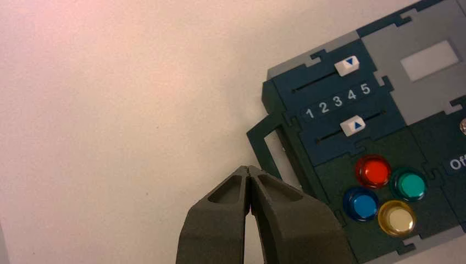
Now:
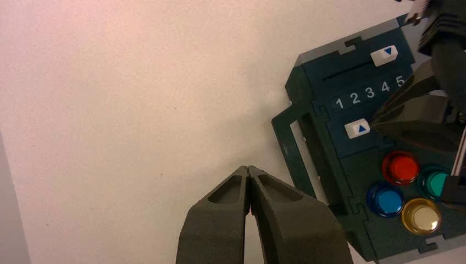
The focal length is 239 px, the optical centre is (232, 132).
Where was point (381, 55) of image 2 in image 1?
[344, 66]
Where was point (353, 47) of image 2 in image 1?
[318, 59]
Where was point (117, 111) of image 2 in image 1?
[101, 134]
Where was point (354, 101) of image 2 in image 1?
[323, 110]
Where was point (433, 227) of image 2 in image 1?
[410, 228]
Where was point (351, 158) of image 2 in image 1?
[325, 166]
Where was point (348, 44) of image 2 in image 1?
[313, 57]
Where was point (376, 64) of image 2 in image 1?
[341, 74]
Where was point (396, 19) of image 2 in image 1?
[356, 31]
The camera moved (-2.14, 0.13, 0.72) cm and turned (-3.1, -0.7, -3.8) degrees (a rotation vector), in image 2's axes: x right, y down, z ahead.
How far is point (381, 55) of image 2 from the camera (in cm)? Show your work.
Match in image 1: (344, 66)
Lens distortion: small
Without the rotation = (344, 66) rotated by (3.1, 0.7, 3.8) degrees = (354, 59)
Parallax in x = 354 - 381 = -27 px
Pixels from centre = 354 - 232 = 122 px
Depth = (focal length * move right - pixels from centre * move ahead) / parallax = (239 * (-2.14) - 122 * 0.72) / (-27) = (-511.46 - 87.84) / (-27) = -599.3 / (-27) = 22.2 cm
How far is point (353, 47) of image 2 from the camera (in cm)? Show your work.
Match in image 1: (318, 59)
Lens distortion: small
Without the rotation = (318, 59) rotated by (3.1, 0.7, 3.8) degrees = (328, 50)
Parallax in x = 328 - 353 = -25 px
Pixels from centre = 328 - 232 = 96 px
Depth = (focal length * move right - pixels from centre * move ahead) / parallax = (239 * (-2.14) - 96 * 0.72) / (-25) = (-511.46 - 69.12) / (-25) = -580.58 / (-25) = 23.2 cm
